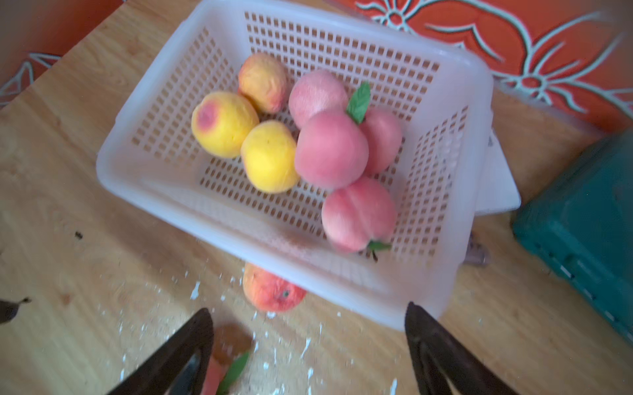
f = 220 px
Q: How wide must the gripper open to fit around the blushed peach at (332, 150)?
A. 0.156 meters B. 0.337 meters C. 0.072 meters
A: C
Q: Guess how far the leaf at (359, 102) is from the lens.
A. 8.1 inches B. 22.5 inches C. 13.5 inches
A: A
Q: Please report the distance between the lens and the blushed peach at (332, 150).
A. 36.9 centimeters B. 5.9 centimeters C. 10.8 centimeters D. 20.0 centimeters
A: D
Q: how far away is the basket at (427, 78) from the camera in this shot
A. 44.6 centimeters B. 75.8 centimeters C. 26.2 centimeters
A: C
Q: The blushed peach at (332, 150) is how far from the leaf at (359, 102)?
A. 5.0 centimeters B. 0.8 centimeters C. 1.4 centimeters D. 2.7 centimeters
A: A
